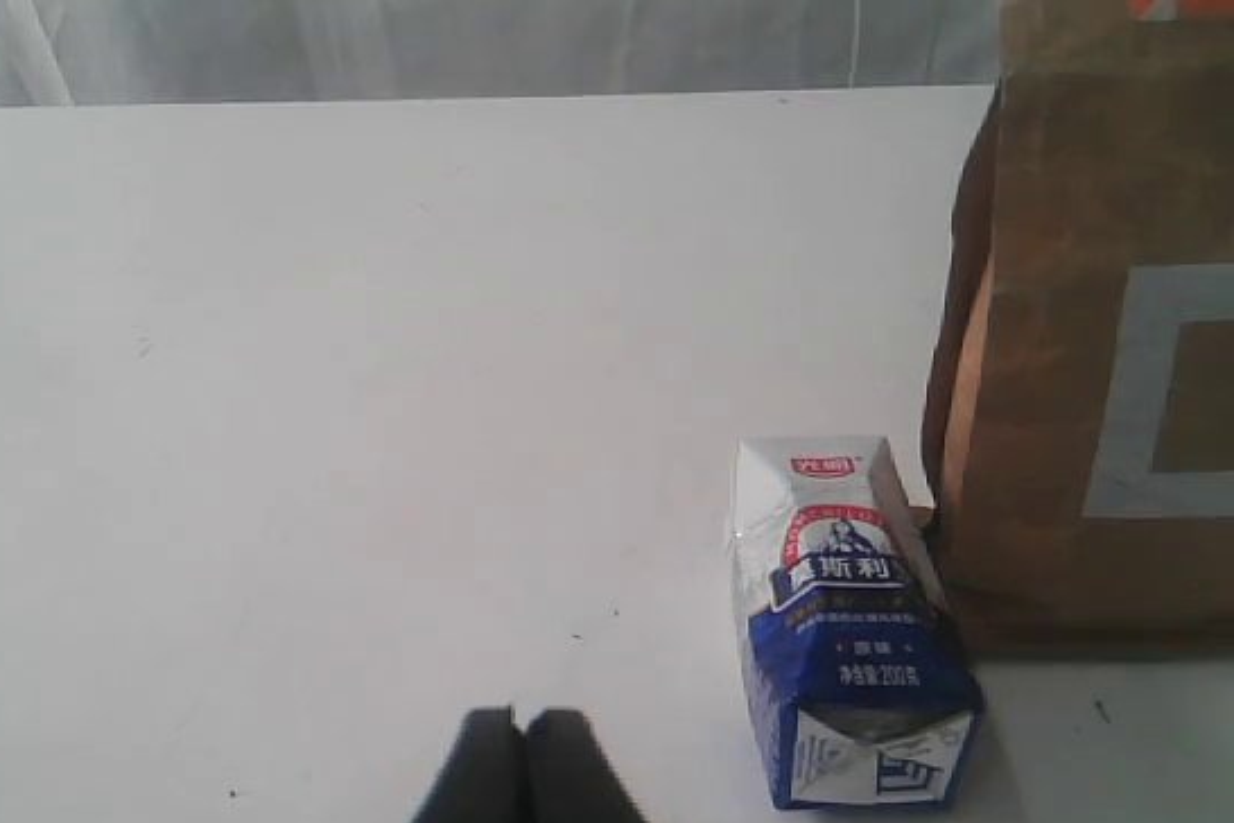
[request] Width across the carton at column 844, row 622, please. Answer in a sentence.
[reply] The real-world width of the carton at column 844, row 622 is close to 5.0 centimetres.
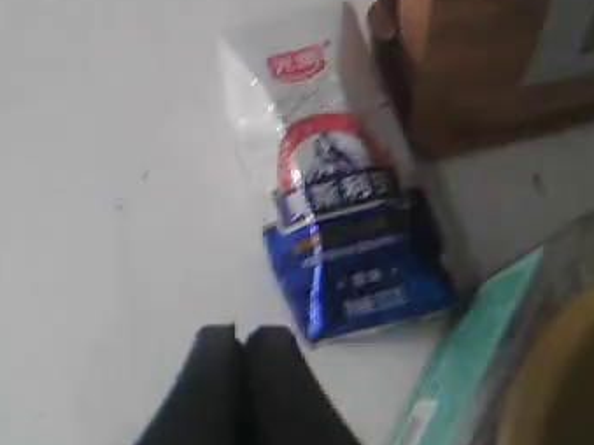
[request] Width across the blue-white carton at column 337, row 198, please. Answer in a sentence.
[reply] The real-world width of the blue-white carton at column 337, row 198 is close to 4.9 centimetres.
